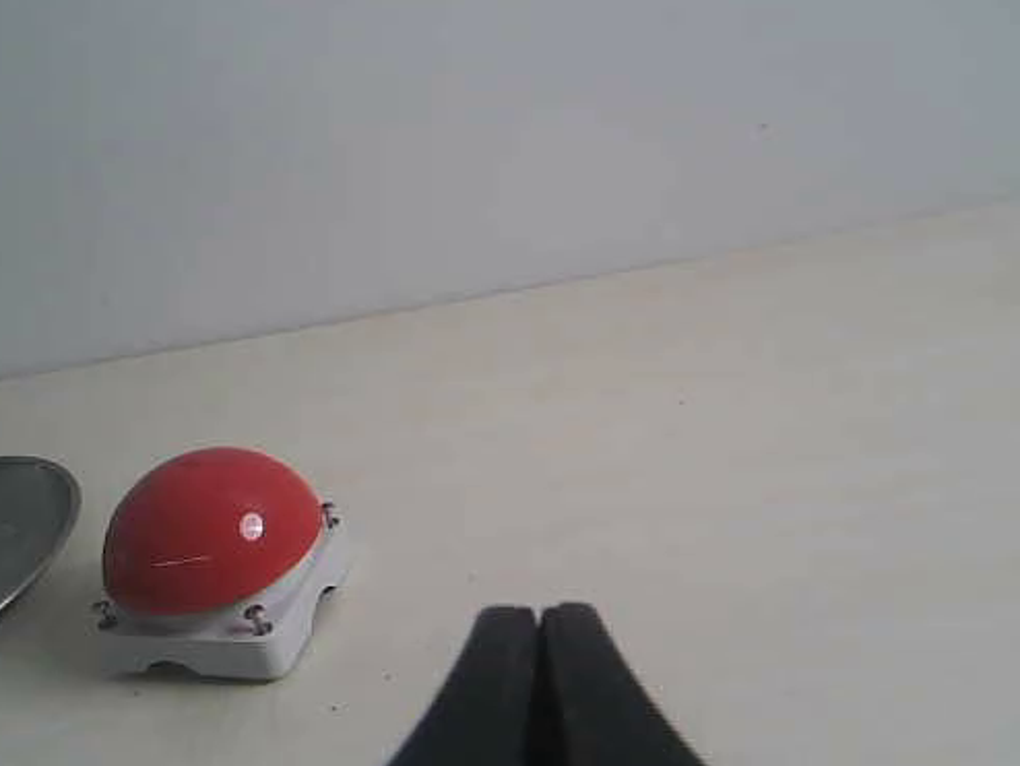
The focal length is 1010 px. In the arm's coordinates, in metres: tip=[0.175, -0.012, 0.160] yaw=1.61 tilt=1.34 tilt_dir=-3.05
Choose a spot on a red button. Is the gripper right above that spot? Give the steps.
Red button: at (215, 554)
Where the gripper would land: below the image
Error right in the image ≈ -0.156 m
Error up in the image ≈ 0.219 m
Image right, in the arm's axes = (cos(yaw), sin(yaw)) = (cos(1.61), sin(1.61)) = (-0.039, 0.999)
Image up, in the arm's axes = (-sin(yaw), cos(yaw)) = (-0.999, -0.039)
Move = error right · image right + error up · image up = -0.156 · (-0.039, 0.999) + 0.219 · (-0.999, -0.039) = (-0.213, -0.164) m
Goal = tip + move = (0.175, -0.012) + (-0.213, -0.164) = (-0.038, -0.176) m
Distance to move = √((-0.213)² + (-0.164)²) = 0.269 m
Lined up (within 0.02 m)? 0.269 ≥ 0.02, so no
